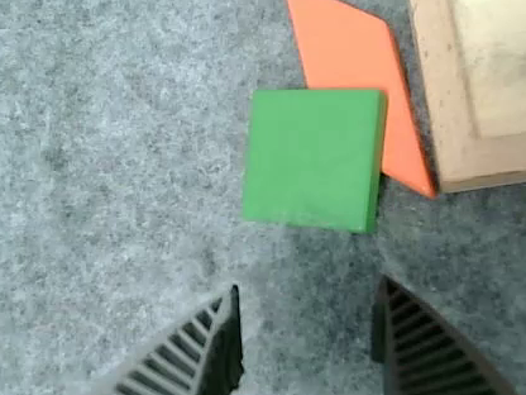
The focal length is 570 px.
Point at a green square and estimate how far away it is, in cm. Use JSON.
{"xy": [316, 138], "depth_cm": 14.4}
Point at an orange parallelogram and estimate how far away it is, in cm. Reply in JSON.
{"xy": [347, 47], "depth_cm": 15.4}
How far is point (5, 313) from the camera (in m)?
0.165
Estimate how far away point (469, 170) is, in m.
0.140
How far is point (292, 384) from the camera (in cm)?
14.3
